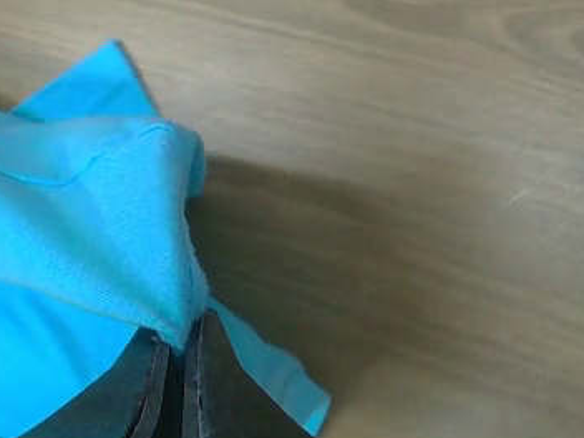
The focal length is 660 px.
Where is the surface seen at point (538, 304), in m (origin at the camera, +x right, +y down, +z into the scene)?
(0.087, 0.031, 0.245)

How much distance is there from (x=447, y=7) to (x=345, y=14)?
0.036 meters

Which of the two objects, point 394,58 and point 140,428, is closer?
point 140,428

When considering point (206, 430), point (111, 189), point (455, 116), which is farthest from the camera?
point (455, 116)

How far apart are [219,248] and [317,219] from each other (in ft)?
0.140

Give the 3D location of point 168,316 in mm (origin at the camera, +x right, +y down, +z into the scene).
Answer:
(-25, 20, 133)

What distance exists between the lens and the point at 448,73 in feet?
0.817

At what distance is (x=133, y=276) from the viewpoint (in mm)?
151

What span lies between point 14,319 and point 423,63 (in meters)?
0.208

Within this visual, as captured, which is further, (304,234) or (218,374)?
(304,234)

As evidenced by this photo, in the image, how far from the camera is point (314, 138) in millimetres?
261

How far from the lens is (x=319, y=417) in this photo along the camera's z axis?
258 mm

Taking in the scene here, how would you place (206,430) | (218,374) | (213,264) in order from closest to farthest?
(206,430), (218,374), (213,264)

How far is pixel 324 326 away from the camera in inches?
10.35

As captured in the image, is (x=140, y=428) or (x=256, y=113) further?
(x=256, y=113)

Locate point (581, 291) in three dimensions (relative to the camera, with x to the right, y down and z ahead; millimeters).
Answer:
(100, 25, 242)

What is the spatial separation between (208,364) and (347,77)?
17.5cm

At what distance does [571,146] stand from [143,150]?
0.491 feet

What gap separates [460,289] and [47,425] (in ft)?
0.639

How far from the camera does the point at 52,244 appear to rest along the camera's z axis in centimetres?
17.3

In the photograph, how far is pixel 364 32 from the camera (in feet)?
0.837

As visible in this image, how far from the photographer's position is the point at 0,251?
0.186 m

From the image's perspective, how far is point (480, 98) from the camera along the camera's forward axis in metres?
0.247
